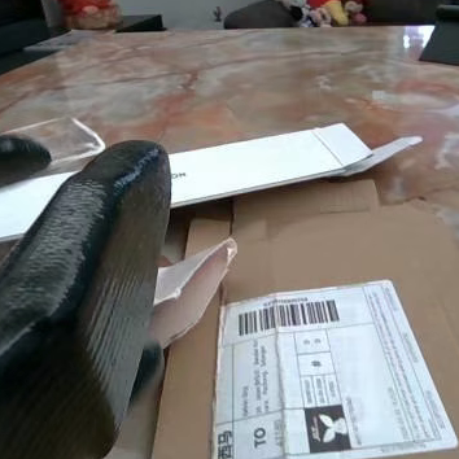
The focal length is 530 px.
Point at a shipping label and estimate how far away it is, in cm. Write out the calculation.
Position in the image: (331, 370)
Endpoints: (216, 387), (426, 364)
Size in pixels = √((426 - 216)² + (387 - 364)²) = 211 px
True size ≈ 9.1 cm
Distance = focal length · true size / size in pixels = 530 · 9.1 / 211 = 22.9 cm
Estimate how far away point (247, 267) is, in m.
0.301
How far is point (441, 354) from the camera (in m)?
0.231
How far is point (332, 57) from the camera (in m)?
0.737
